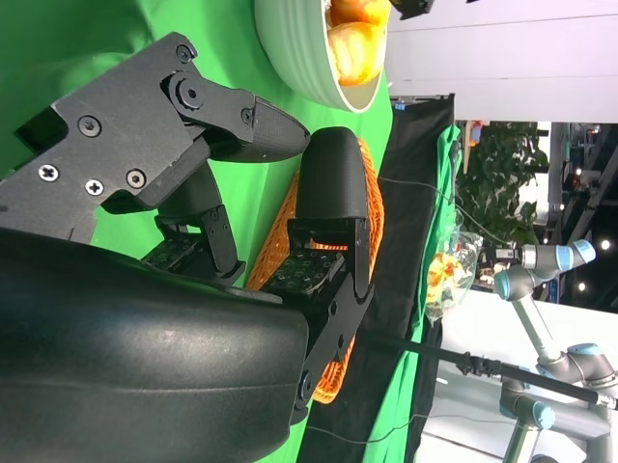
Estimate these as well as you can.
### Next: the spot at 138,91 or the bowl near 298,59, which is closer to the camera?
the spot at 138,91

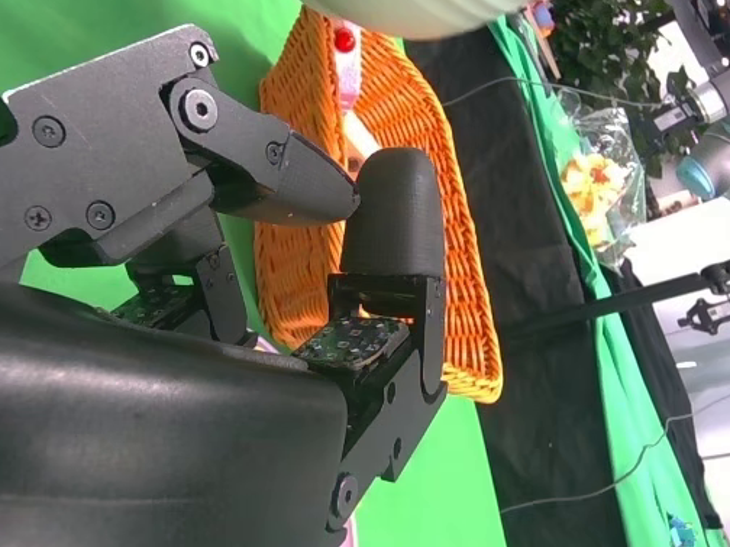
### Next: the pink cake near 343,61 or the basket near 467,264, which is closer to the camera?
the pink cake

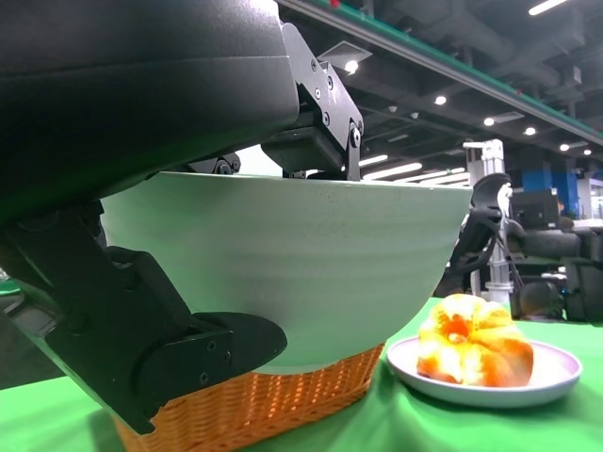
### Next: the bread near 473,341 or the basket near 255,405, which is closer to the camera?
the basket

